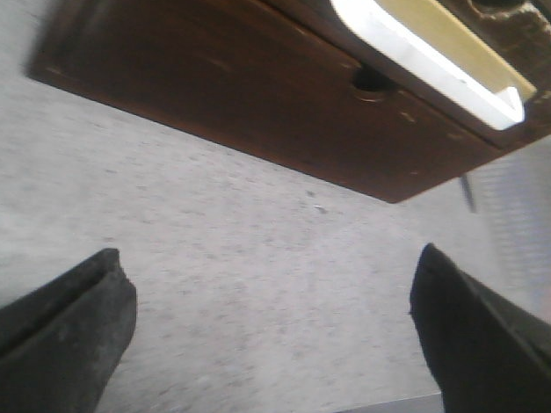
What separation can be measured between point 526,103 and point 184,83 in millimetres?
232

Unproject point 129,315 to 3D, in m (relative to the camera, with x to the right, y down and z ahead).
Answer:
(-0.034, 0.025, 0.102)

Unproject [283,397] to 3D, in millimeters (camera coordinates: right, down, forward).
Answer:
(5, 117, 273)

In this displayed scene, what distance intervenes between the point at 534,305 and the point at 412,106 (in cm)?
44.1

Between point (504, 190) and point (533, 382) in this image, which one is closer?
point (533, 382)

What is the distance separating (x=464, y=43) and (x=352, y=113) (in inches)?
3.13

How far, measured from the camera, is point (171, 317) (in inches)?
9.58

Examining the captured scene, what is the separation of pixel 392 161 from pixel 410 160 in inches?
0.61

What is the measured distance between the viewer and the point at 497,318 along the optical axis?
0.08 m

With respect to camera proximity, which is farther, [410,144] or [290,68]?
[410,144]

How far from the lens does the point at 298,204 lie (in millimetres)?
349

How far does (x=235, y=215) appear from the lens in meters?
0.30

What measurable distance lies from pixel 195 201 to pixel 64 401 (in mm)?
208

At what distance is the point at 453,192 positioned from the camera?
55.8 centimetres

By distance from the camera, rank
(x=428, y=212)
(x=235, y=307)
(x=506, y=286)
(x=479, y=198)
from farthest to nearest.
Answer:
(x=479, y=198)
(x=506, y=286)
(x=428, y=212)
(x=235, y=307)

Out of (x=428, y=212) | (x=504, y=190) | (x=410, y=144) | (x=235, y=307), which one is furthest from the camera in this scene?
(x=504, y=190)

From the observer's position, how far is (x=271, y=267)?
305 mm

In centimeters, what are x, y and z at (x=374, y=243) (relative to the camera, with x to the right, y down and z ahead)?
(9.1, 3.4, 39.8)

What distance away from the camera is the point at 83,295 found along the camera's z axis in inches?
3.25

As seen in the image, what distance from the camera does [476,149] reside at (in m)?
0.34

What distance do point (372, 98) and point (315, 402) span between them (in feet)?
0.66

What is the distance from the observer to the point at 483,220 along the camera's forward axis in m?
0.58

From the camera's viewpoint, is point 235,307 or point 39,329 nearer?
point 39,329
